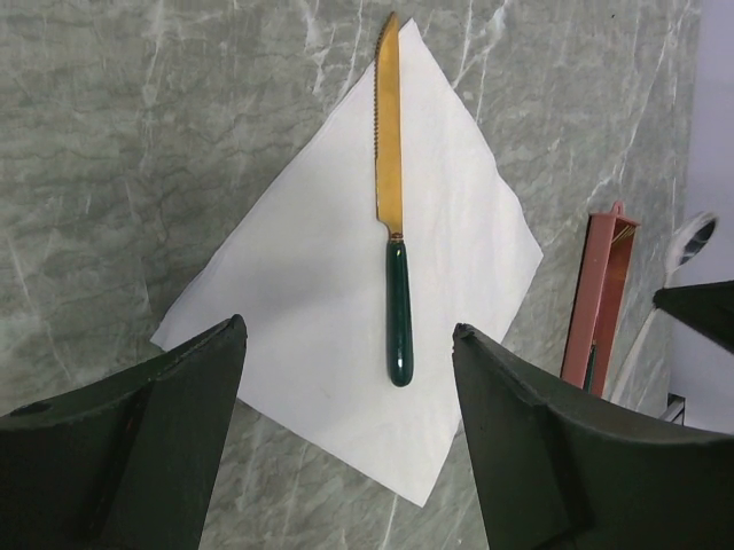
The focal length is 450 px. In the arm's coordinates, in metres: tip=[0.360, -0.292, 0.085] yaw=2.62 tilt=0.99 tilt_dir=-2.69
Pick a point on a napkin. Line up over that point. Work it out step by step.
Napkin: pixel (299, 268)
Going straight down, the gripper lands at: (253, 302)
Error right in the picture: about 0.023 m
Error up in the picture: about 0.014 m
Picture right, in the arm's axes = (cos(yaw), sin(yaw)) = (cos(2.62), sin(2.62)) = (-0.867, 0.498)
Picture up, in the arm's axes = (-sin(yaw), cos(yaw)) = (-0.498, -0.867)
Move = error right * picture right + error up * picture up = 0.023 * (-0.867, 0.498) + 0.014 * (-0.498, -0.867) = (-0.027, -0.001) m
New position = tip + move = (0.360, -0.292) + (-0.027, -0.001) = (0.333, -0.293) m
Length of the move = sqrt((-0.027)^2 + (-0.001)^2) = 0.027 m
Lined up before the move (within 0.02 m)? 0.027 >= 0.02, so no
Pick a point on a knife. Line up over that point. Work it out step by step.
Knife: pixel (388, 166)
Going straight down, the gripper lands at: (253, 302)
Error right in the picture: about 0.073 m
Error up in the picture: about 0.066 m
Picture right, in the arm's axes = (cos(yaw), sin(yaw)) = (cos(2.62), sin(2.62)) = (-0.867, 0.498)
Picture up, in the arm's axes = (-sin(yaw), cos(yaw)) = (-0.498, -0.867)
Move = error right * picture right + error up * picture up = 0.073 * (-0.867, 0.498) + 0.066 * (-0.498, -0.867) = (-0.096, -0.021) m
New position = tip + move = (0.360, -0.292) + (-0.096, -0.021) = (0.264, -0.313) m
Length of the move = sqrt((-0.096)^2 + (-0.021)^2) = 0.098 m
Lined up before the move (within 0.02 m)? 0.098 >= 0.02, so no
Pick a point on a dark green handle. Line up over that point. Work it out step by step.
Dark green handle: pixel (398, 289)
Going straight down, the gripper lands at: (253, 302)
Error right in the picture: about 0.079 m
Error up in the picture: about 0.001 m
Picture right, in the arm's axes = (cos(yaw), sin(yaw)) = (cos(2.62), sin(2.62)) = (-0.867, 0.498)
Picture up, in the arm's axes = (-sin(yaw), cos(yaw)) = (-0.498, -0.867)
Move = error right * picture right + error up * picture up = 0.079 * (-0.867, 0.498) + 0.001 * (-0.498, -0.867) = (-0.069, 0.038) m
New position = tip + move = (0.360, -0.292) + (-0.069, 0.038) = (0.291, -0.254) m
Length of the move = sqrt((-0.069)^2 + 0.038^2) = 0.079 m
Lined up before the move (within 0.02 m)? 0.079 >= 0.02, so no
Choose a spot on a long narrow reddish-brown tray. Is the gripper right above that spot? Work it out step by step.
Long narrow reddish-brown tray: pixel (608, 251)
Going straight down, the gripper lands at: (253, 302)
Error right in the picture: about 0.305 m
Error up in the picture: about 0.015 m
Picture right, in the arm's axes = (cos(yaw), sin(yaw)) = (cos(2.62), sin(2.62)) = (-0.867, 0.498)
Picture up, in the arm's axes = (-sin(yaw), cos(yaw)) = (-0.498, -0.867)
Move = error right * picture right + error up * picture up = 0.305 * (-0.867, 0.498) + 0.015 * (-0.498, -0.867) = (-0.272, 0.139) m
New position = tip + move = (0.360, -0.292) + (-0.272, 0.139) = (0.088, -0.153) m
Length of the move = sqrt((-0.272)^2 + 0.139^2) = 0.305 m
Lined up (within 0.02 m)? 0.305 >= 0.02, so no
